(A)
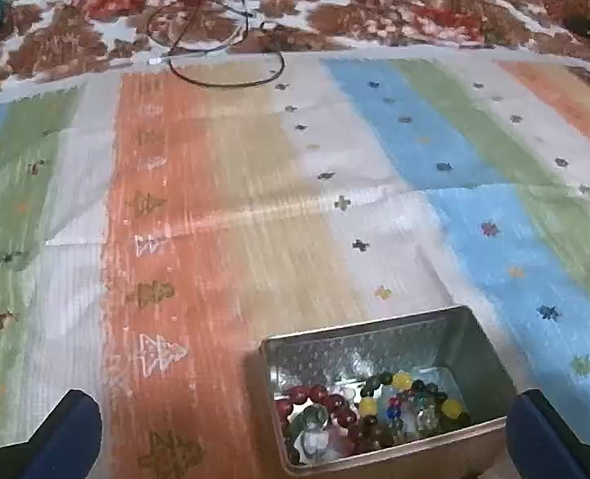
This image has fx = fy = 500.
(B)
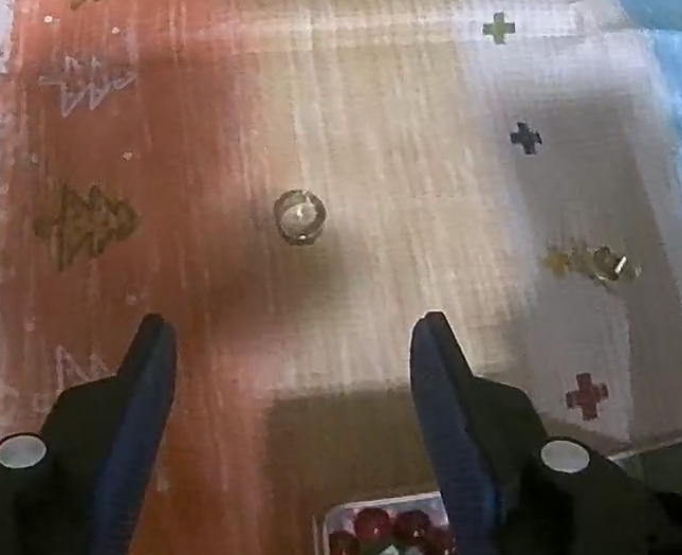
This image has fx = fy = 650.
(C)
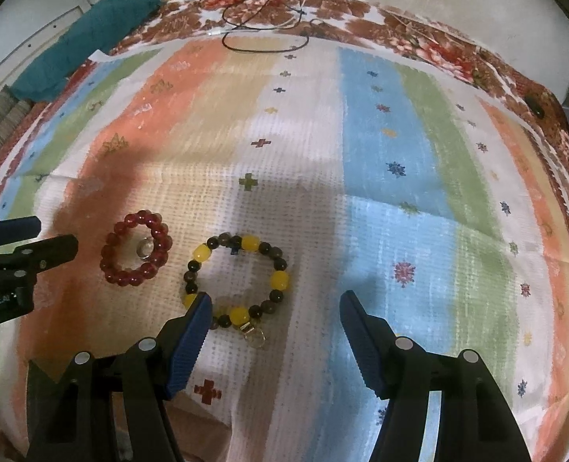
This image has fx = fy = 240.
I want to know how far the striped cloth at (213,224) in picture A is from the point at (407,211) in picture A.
0.193 metres.

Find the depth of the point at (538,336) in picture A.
0.384 metres.

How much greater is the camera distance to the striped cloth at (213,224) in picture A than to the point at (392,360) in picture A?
0.143 metres.

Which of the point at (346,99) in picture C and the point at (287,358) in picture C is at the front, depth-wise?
The point at (287,358) in picture C.

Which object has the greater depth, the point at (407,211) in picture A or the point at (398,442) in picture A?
The point at (407,211) in picture A.

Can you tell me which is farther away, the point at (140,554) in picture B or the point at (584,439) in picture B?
The point at (584,439) in picture B.

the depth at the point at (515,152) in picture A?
0.612 metres.

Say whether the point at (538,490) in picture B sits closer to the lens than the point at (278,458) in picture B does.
Yes.

